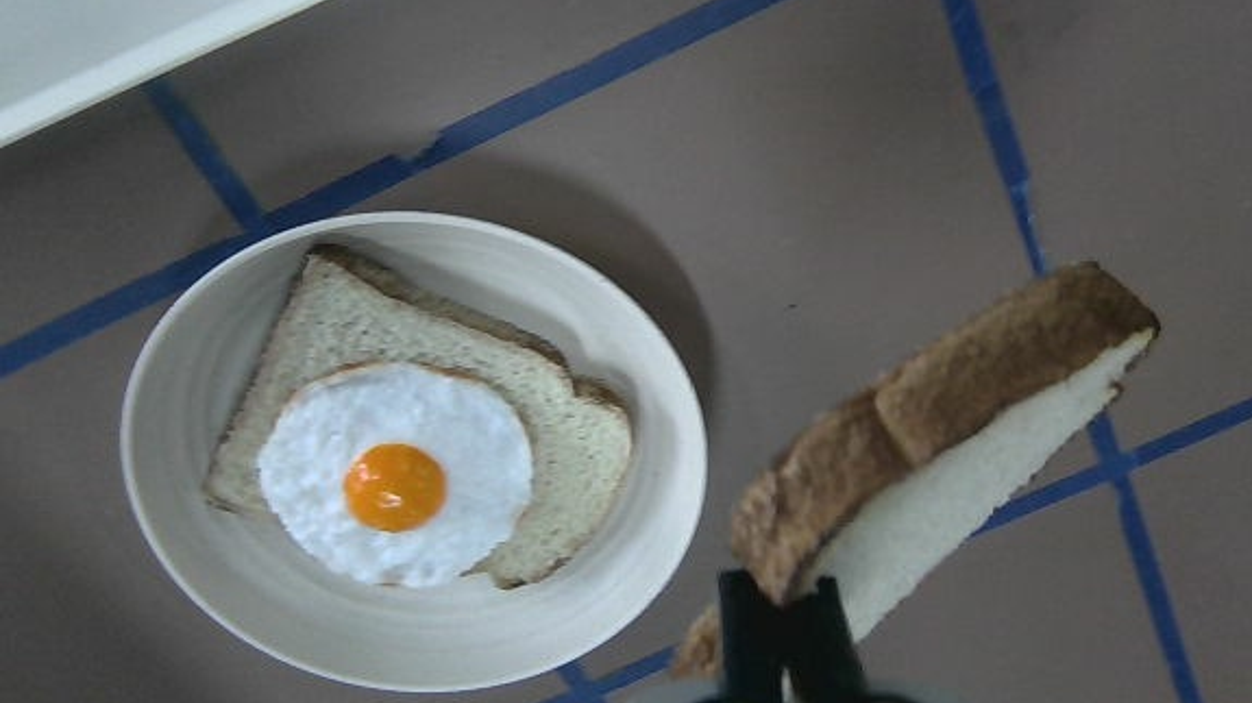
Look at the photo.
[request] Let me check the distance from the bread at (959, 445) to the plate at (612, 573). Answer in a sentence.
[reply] The 3D distance between the bread at (959, 445) and the plate at (612, 573) comes to 0.275 m.
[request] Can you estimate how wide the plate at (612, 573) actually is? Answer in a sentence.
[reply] The width across the plate at (612, 573) works out to 0.197 m.
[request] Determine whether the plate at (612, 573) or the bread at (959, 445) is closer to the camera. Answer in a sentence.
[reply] Between the plate at (612, 573) and the bread at (959, 445), the one more in the foreground is the bread.
